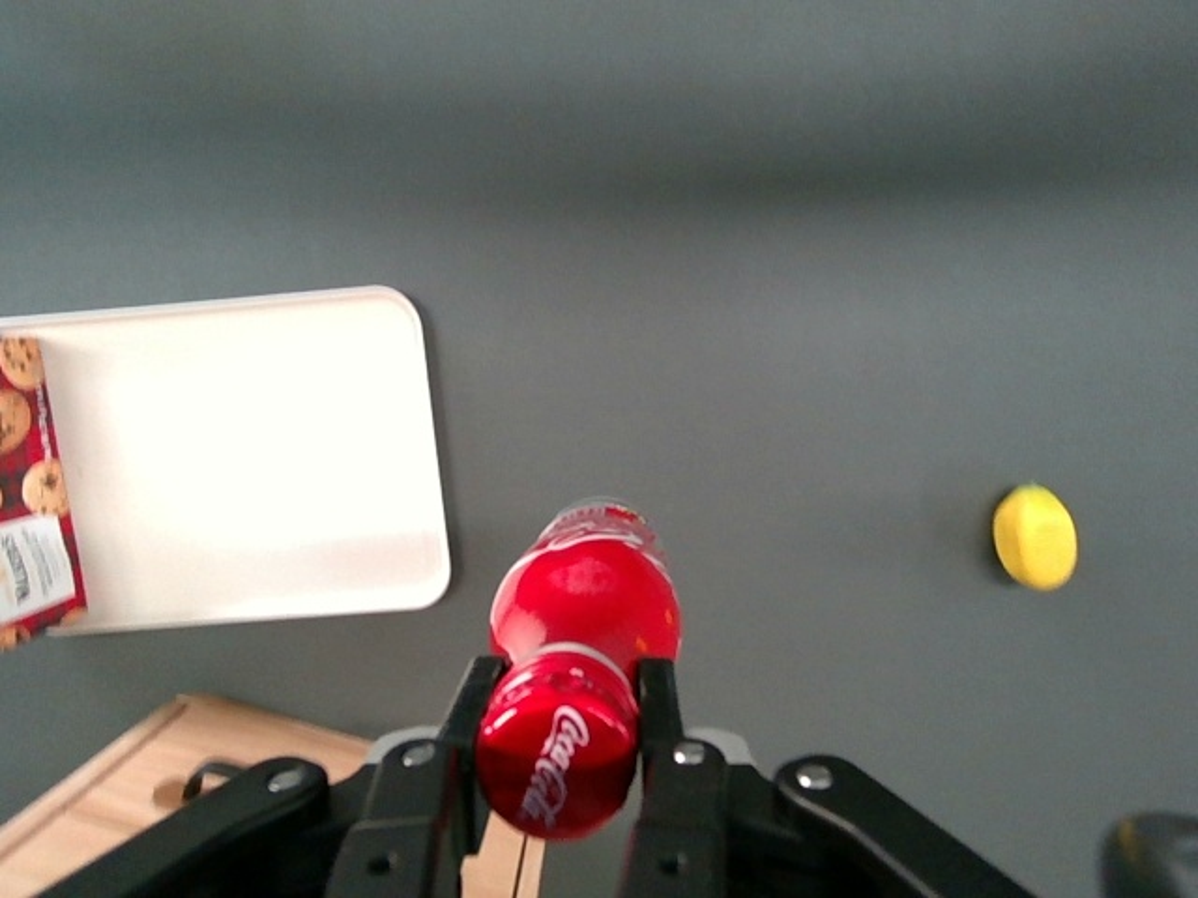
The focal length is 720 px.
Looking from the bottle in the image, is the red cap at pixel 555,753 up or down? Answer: down
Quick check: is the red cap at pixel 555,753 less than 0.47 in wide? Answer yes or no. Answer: no
